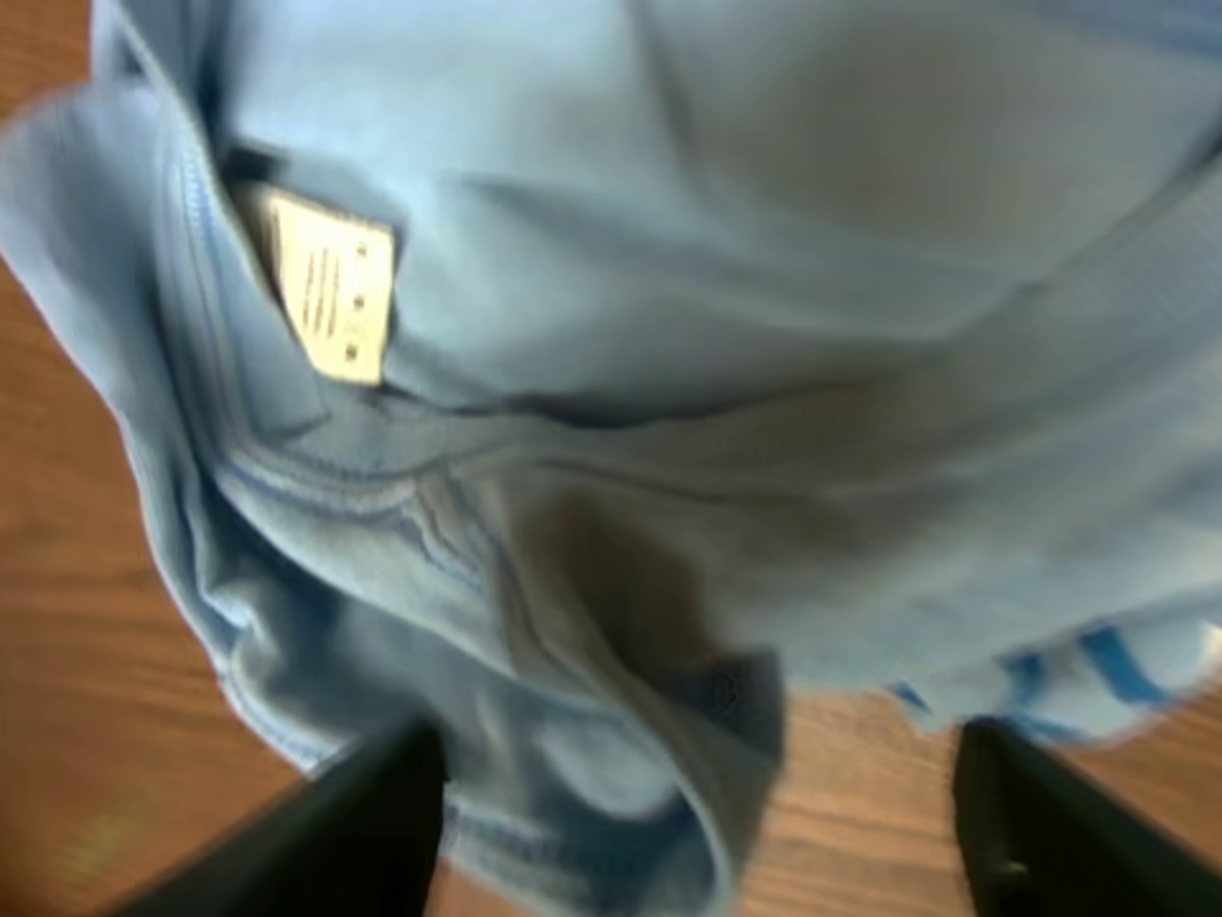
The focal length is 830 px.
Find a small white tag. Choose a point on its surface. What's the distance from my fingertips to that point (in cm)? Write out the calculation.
Where the fingertips would meet: at (696, 758), depth ≈ 9.5 cm
Small white tag: at (329, 250), depth ≈ 13.1 cm
Forward = object depth - fingertip depth = 13.1 - 9.5 = 3.6 cm
Right of the fingertips ≈ -5.8 cm
Down from the fingertips ≈ -6.7 cm
Distance = √(forward² + right² + down²) = √(3.6² + (-5.8)² + (-6.7)²) = 9.6 cm
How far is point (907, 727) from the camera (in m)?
0.21
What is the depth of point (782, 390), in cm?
13.6
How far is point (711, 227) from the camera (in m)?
0.13
